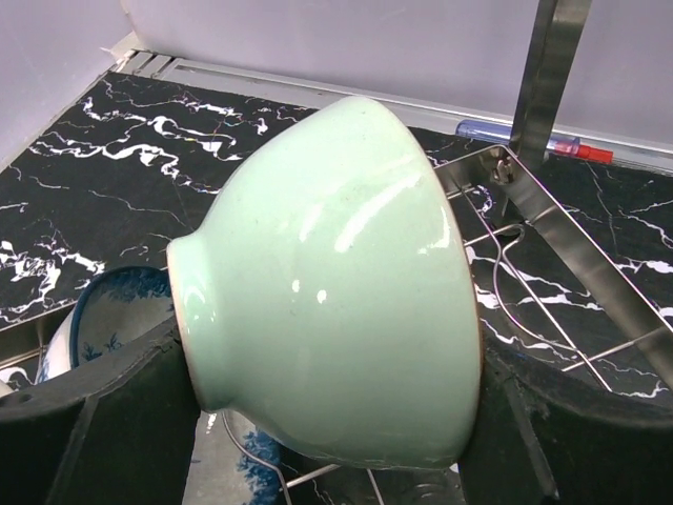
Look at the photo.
[request] Depth estimate for point x=107, y=436, please.
[A] 8 cm
[B] 4 cm
[C] 15 cm
[reply] A
[request] Can you tell how far point x=639, y=383 is from the camera?
[A] 47 cm
[B] 25 cm
[C] 88 cm
[reply] B
[request] Given point x=251, y=29 and point x=607, y=63, return the one closer to the camera.
[A] point x=251, y=29
[B] point x=607, y=63
[reply] B
[request] Which lies at a shorter distance from the camera: point x=592, y=437 or point x=220, y=233?
[A] point x=220, y=233
[B] point x=592, y=437
[reply] B
[request] Guess how far point x=584, y=105 is from the lens.
[A] 38 cm
[B] 170 cm
[C] 80 cm
[reply] A
[request] what's the real distance point x=584, y=105 to point x=251, y=29
[A] 55 cm
[B] 33 cm
[reply] B
